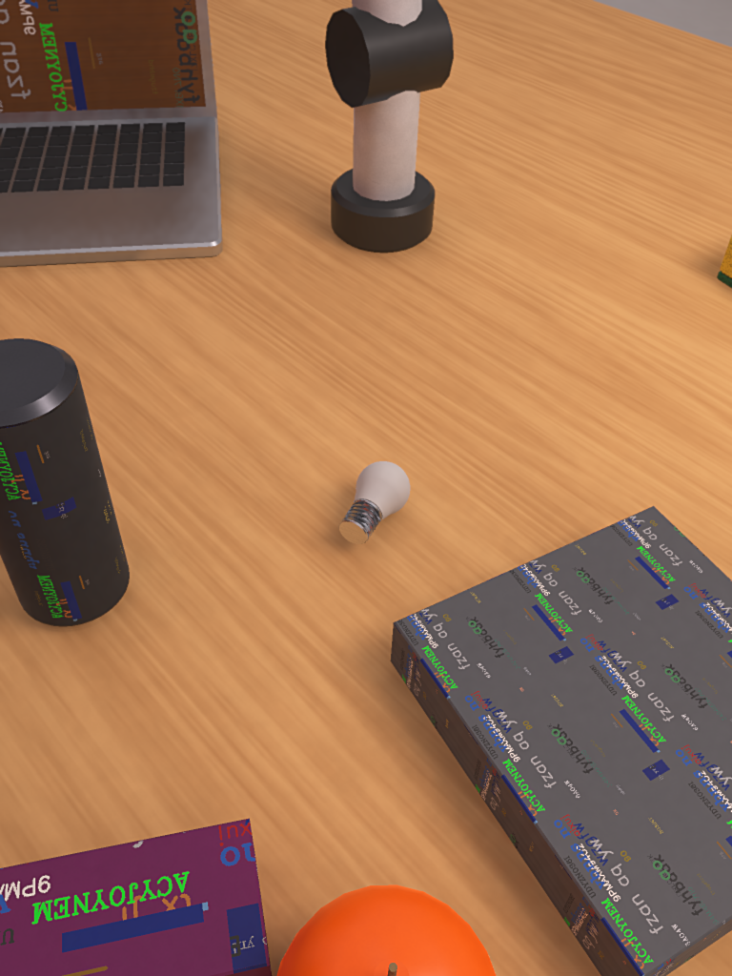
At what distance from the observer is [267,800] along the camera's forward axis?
0.374m

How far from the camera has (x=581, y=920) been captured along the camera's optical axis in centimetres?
32.9

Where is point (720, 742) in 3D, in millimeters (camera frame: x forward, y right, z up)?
(362, 141, -101)

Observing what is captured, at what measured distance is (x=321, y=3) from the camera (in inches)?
40.69

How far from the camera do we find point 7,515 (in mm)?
372

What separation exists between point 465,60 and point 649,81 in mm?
184

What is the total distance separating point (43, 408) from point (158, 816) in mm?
169

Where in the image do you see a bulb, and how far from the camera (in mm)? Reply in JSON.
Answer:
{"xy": [375, 499], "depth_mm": 463}

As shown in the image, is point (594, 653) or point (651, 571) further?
point (651, 571)

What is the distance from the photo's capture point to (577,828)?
0.336 metres

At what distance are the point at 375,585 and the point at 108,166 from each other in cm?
45.9

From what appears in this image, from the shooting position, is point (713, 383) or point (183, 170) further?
point (183, 170)

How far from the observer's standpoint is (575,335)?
23.76 inches

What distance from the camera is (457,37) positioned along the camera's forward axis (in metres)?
0.970

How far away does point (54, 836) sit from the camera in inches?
14.25

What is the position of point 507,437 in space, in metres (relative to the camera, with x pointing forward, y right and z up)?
(0.532, 0.083, 0.030)

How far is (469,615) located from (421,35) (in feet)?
1.265

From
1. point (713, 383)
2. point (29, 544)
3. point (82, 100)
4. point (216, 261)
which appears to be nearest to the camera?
point (29, 544)
